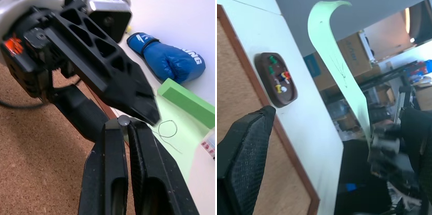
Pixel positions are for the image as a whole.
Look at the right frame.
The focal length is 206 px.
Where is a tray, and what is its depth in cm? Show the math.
Pixel: (260, 61)
Edge pixels: (264, 52), (288, 104)
Span in the image = √((288 - 264)² + (104 - 52)²) = 57 px
Real span ≈ 9.2 cm
Depth = focal length · real span / span in the image = 206 · 9.2 / 57 = 33.2 cm
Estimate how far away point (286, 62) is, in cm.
44.4
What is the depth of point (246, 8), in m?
0.35
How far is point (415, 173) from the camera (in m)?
0.08
